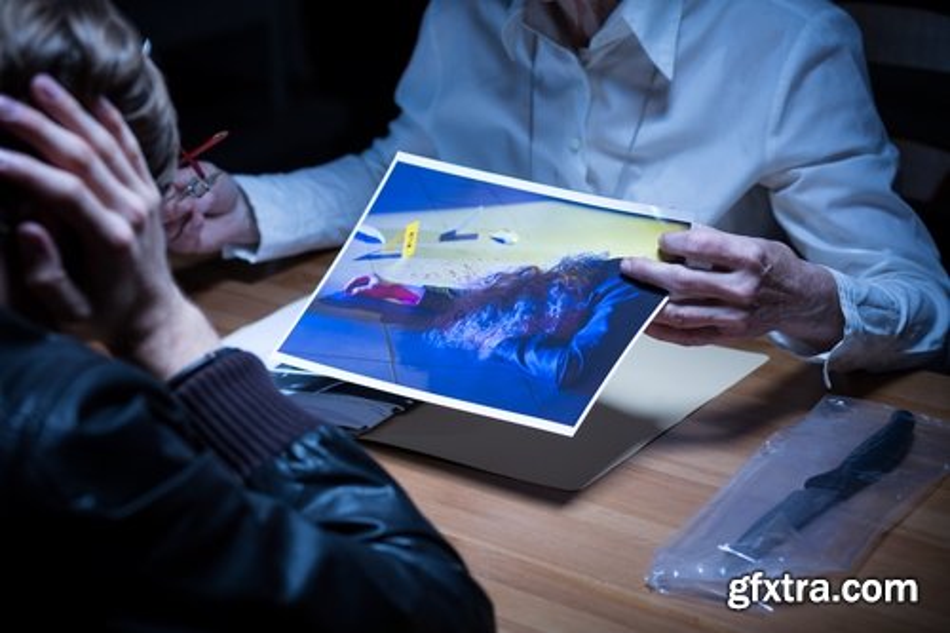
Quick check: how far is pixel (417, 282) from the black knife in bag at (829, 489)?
~0.41 metres
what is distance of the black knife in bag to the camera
~1.62 metres
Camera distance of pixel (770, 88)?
~1.95 metres
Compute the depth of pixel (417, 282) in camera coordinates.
~1.77 metres
